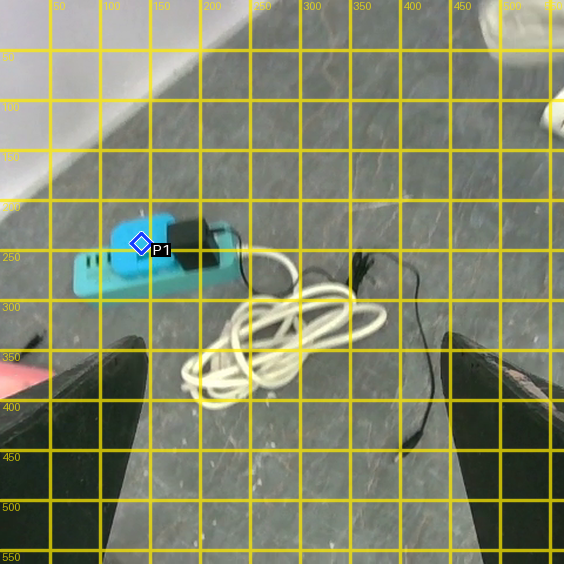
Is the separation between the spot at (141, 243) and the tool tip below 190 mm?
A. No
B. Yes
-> A
